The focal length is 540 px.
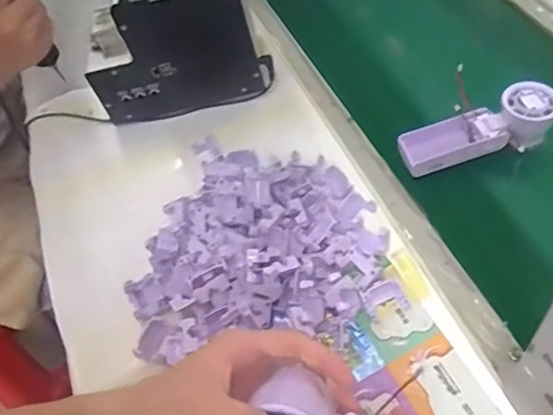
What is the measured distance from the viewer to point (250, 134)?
59.8 cm

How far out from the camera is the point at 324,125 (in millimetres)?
556

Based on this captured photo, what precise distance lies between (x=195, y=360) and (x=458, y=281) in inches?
9.85

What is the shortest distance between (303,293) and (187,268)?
0.332 ft

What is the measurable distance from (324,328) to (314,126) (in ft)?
0.717

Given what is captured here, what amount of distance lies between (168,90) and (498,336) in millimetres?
428

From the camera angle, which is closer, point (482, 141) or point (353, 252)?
point (353, 252)

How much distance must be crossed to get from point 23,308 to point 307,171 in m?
0.486

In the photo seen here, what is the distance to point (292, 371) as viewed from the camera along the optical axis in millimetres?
343

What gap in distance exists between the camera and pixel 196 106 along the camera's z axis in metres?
0.635

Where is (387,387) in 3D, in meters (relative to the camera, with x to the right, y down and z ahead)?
(0.088, 0.141, 0.414)

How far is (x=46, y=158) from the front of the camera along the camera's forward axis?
655mm

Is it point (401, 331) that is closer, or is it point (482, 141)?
point (401, 331)

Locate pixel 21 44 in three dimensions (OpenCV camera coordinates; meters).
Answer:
(-0.282, -0.183, 0.634)

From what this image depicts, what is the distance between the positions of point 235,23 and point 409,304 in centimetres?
33.5

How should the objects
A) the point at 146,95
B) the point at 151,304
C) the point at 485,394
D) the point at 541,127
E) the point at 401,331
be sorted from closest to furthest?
the point at 485,394 < the point at 401,331 < the point at 151,304 < the point at 541,127 < the point at 146,95

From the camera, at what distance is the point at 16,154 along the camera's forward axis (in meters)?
0.843

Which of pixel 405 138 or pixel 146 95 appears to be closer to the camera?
pixel 405 138

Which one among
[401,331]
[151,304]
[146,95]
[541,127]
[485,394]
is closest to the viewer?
[485,394]

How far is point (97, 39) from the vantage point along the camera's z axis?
611mm

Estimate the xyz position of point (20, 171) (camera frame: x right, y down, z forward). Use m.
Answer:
(-0.385, -0.056, 0.861)

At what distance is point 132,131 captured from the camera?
25.58 inches

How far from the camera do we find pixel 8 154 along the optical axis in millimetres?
836
